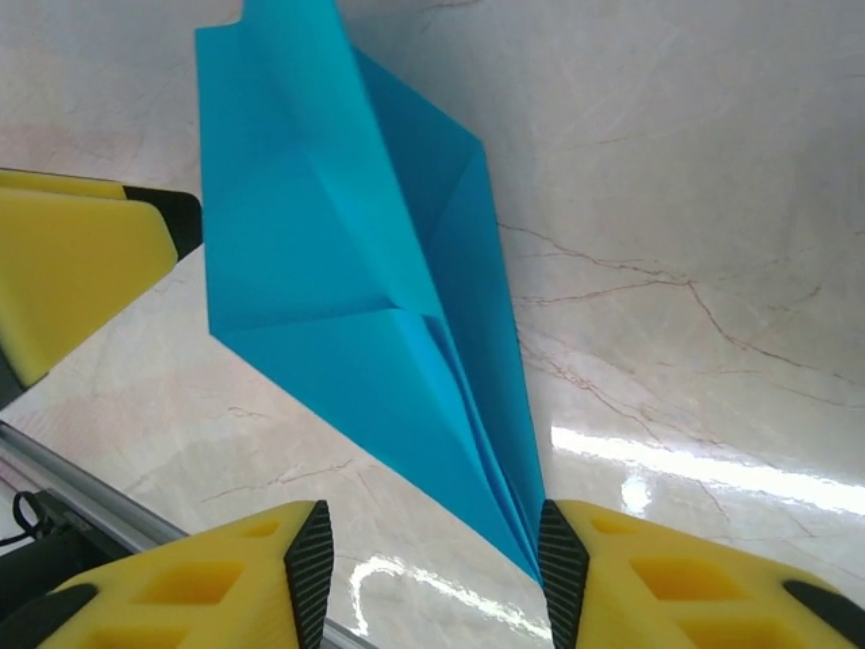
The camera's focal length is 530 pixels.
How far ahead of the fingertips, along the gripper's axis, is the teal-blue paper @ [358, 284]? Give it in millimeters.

81mm

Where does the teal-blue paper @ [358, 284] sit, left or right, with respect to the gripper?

left

